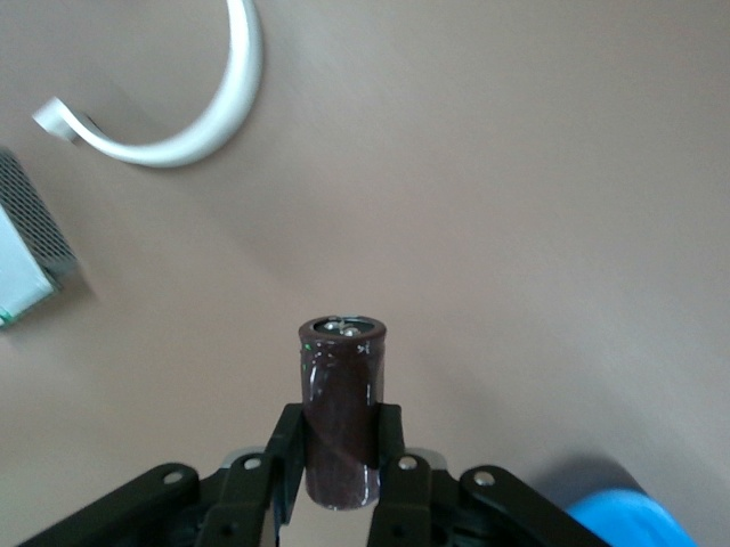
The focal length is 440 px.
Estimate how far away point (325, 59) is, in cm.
30.9
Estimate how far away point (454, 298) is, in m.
0.320
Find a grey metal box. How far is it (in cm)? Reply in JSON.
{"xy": [30, 256], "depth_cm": 32.3}
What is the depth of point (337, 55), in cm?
30.7
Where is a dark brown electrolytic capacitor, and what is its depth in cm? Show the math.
Pixel: (342, 400)
Edge pixels: (342, 317), (342, 509)
Size in pixels = 509 - 317 = 192 px
True size ≈ 6.4 cm
Distance from the camera = focal length * true size / size in pixels = 440 * 6.4 / 192 = 14.7 cm
